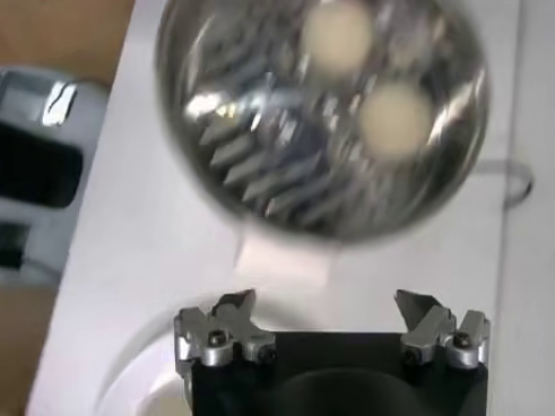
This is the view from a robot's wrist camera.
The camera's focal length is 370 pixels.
Q1. Which one is closer up, the spot at pixel 497,318 or the spot at pixel 415,373?
A1. The spot at pixel 415,373

Q2. Let me know the depth of the spot at pixel 33,330. In mm, please.
A2. 1061 mm

Q3. Is distance camera to the spot at pixel 417,286 smaller than 260 mm? (yes/no)
A3. No

Q4. Give me the depth of the spot at pixel 126,344. In mm, please.
A4. 466 mm

Q5. depth of the spot at pixel 494,286
In mm, please.
A5. 494 mm

Q6. Estimate depth: the spot at pixel 68,296. In mm, please.
A6. 470 mm

